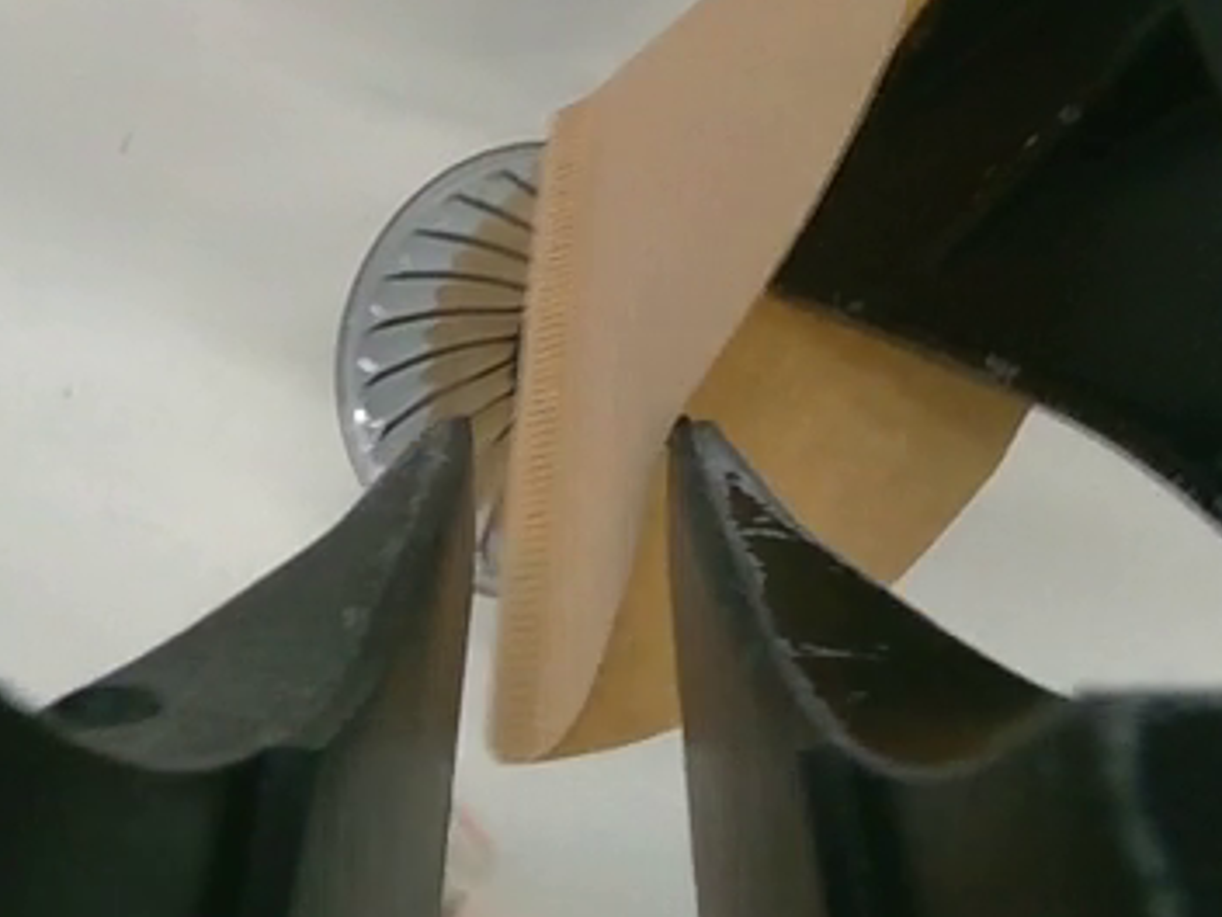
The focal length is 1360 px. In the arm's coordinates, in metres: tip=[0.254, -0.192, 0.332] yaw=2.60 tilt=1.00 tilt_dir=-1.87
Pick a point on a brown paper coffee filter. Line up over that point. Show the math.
Brown paper coffee filter: at (685, 178)
Where the gripper would land: (628, 439)
Error right in the image ≈ 0.006 m
Error up in the image ≈ 0.033 m
Image right, in the arm's axes = (cos(yaw), sin(yaw)) = (cos(2.60), sin(2.60)) = (-0.857, 0.516)
Image up, in the arm's axes = (-sin(yaw), cos(yaw)) = (-0.516, -0.857)
Move = error right × image right + error up × image up = 0.006 × (-0.857, 0.516) + 0.033 × (-0.516, -0.857) = (-0.022, -0.025) m
New position = tip + move = (0.254, -0.192) + (-0.022, -0.025) = (0.232, -0.217) m
Distance to move = √((-0.022)² + (-0.025)²) = 0.033 m
Lined up already (within 0.02 m)? 0.033 ≥ 0.02, so no
